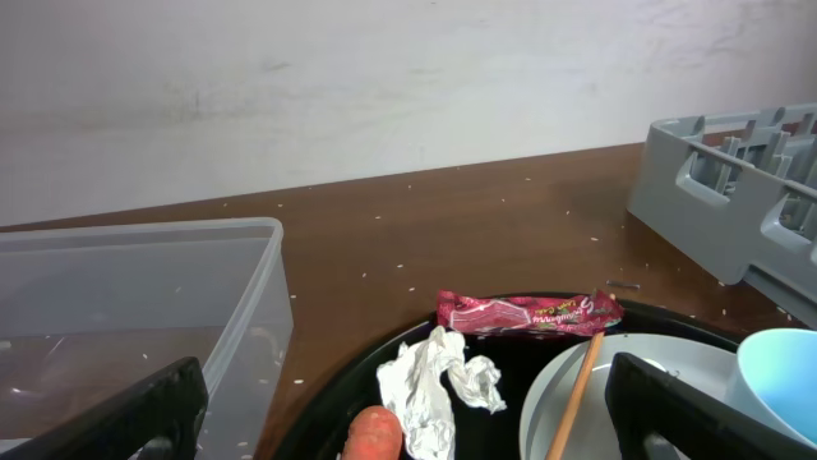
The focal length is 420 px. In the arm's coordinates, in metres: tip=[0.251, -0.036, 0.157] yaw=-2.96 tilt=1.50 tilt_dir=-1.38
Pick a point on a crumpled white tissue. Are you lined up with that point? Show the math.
Crumpled white tissue: at (420, 380)
Where the gripper would land if lowered straight down: below the picture
Error right in the picture ~ -0.002 m
Error up in the picture ~ 0.122 m
Picture right, in the arm's axes = (cos(yaw), sin(yaw)) = (cos(-2.96), sin(-2.96)) = (-0.984, -0.181)
Picture up, in the arm's axes = (-sin(yaw), cos(yaw)) = (0.181, -0.984)
Move = error right * picture right + error up * picture up = -0.002 * (-0.984, -0.181) + 0.122 * (0.181, -0.984) = (0.024, -0.120) m
New position = tip + move = (0.251, -0.036) + (0.024, -0.120) = (0.275, -0.156) m
Distance to move = sqrt(0.024**2 + (-0.120)**2) = 0.122 m
Lined up (within 0.02 m)? 0.122 >= 0.02, so no
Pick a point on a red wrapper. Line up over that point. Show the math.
Red wrapper: at (526, 313)
Where the gripper would land if lowered straight down: below the picture
Error right in the picture ~ 0.079 m
Error up in the picture ~ 0.174 m
Picture right, in the arm's axes = (cos(yaw), sin(yaw)) = (cos(-2.96), sin(-2.96)) = (-0.984, -0.181)
Picture up, in the arm's axes = (-sin(yaw), cos(yaw)) = (0.181, -0.984)
Move = error right * picture right + error up * picture up = 0.079 * (-0.984, -0.181) + 0.174 * (0.181, -0.984) = (-0.046, -0.186) m
New position = tip + move = (0.251, -0.036) + (-0.046, -0.186) = (0.205, -0.222) m
Distance to move = sqrt((-0.046)**2 + (-0.186)**2) = 0.192 m
Lined up before the move (within 0.02 m)? 0.192 >= 0.02, so no
